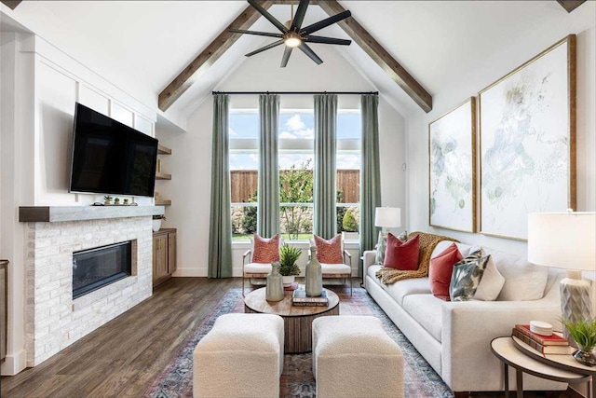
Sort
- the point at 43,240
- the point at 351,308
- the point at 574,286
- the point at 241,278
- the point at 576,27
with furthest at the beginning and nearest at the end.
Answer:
the point at 241,278 > the point at 351,308 > the point at 43,240 > the point at 576,27 > the point at 574,286

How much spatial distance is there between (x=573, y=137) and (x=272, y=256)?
3.92 meters

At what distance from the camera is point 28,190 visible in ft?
8.40

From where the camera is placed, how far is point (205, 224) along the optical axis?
5.70m

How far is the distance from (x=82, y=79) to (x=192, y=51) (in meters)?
1.62

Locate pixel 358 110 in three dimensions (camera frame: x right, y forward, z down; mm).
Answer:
(1122, 5812, -1652)

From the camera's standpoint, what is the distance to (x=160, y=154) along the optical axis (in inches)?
220

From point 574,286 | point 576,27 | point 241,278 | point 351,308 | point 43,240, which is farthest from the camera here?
point 241,278

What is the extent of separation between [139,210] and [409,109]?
457 cm

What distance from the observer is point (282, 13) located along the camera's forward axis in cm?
504

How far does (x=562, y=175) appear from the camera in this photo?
2.28 meters

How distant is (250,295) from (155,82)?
10.6ft

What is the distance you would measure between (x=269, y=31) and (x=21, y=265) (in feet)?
15.8

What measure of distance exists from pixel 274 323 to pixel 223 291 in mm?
2659

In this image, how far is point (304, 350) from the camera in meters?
2.76

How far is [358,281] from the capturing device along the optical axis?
5.37 m

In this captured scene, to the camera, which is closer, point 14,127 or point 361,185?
point 14,127

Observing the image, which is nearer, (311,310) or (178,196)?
(311,310)

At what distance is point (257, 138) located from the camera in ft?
18.9

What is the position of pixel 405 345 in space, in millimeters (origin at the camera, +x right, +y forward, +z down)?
(1009, 2920, 1372)

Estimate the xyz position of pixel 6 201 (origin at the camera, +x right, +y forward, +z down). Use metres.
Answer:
(-2.33, 2.49, 0.02)

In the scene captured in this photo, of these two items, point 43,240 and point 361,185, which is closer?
point 43,240

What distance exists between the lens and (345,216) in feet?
19.1
